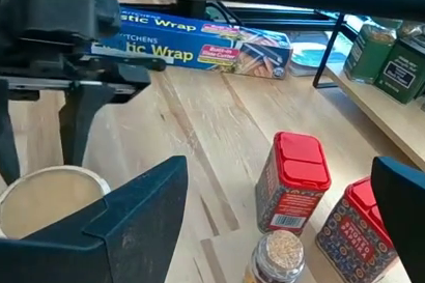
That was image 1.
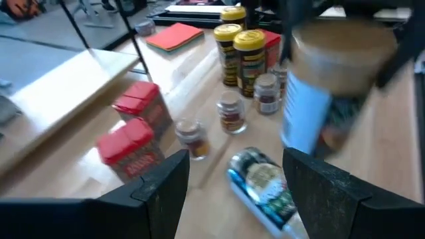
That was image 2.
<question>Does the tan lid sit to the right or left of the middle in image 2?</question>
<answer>right</answer>
